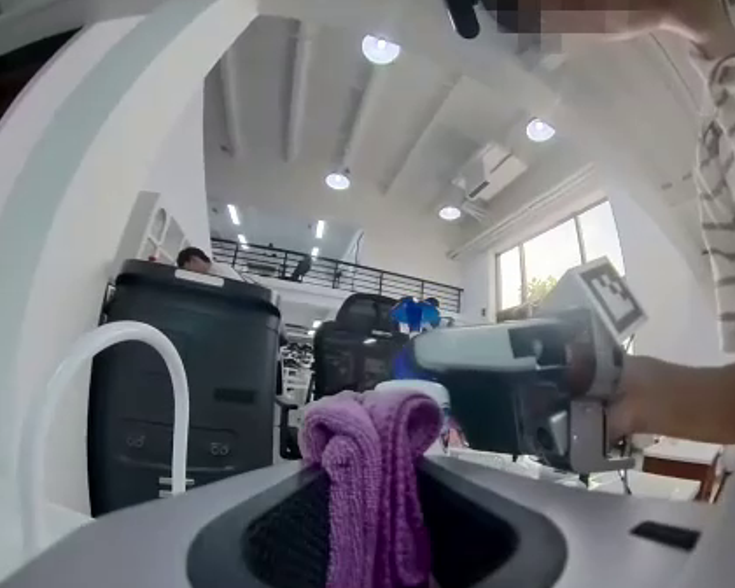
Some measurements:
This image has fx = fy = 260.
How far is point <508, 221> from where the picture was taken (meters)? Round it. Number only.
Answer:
5.4
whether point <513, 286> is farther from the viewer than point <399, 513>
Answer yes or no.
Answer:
Yes
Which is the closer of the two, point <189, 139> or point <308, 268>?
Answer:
point <189, 139>
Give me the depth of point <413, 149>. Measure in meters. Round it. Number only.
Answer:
5.7
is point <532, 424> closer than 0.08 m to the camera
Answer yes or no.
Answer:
No
